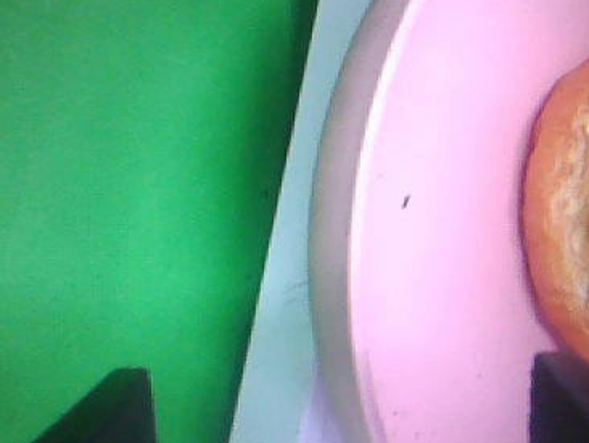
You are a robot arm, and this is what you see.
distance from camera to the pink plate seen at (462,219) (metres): 0.223
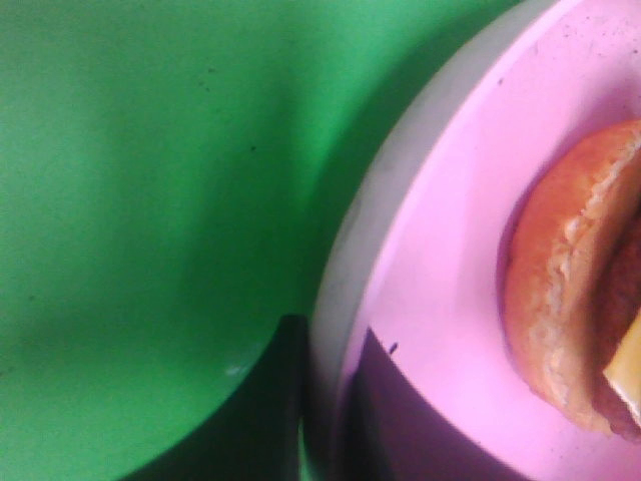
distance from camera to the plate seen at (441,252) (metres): 0.138
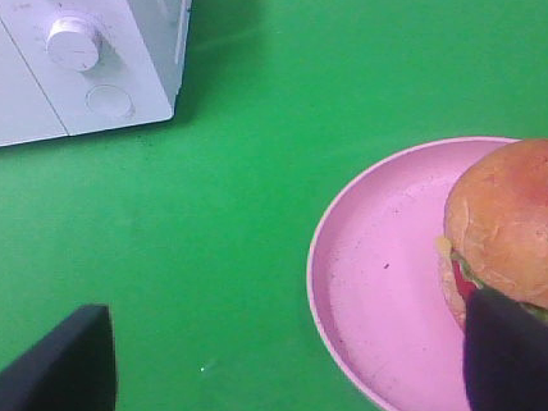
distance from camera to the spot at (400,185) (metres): 0.430
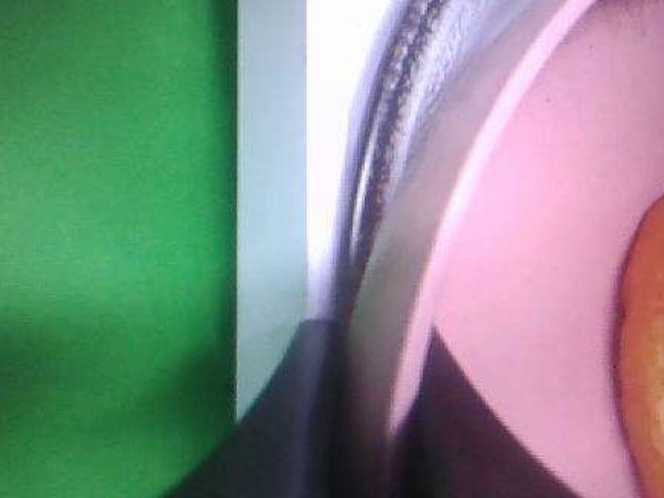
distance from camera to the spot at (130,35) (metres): 0.148
